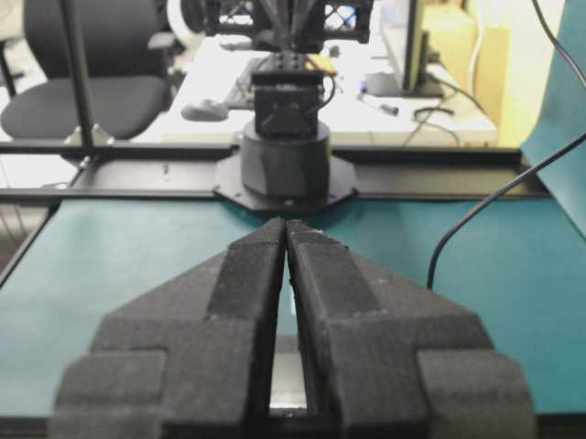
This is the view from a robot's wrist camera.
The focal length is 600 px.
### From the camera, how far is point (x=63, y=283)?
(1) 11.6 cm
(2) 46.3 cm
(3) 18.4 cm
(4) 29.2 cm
(2)

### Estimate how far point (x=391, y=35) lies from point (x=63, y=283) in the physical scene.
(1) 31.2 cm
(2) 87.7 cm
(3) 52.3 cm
(2)

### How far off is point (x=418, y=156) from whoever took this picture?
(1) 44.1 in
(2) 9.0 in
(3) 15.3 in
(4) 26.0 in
(4)

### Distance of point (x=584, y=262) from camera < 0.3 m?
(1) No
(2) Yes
(1)

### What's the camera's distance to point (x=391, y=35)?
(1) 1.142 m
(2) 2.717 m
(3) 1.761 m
(1)

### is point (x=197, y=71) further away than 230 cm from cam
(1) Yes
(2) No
(2)

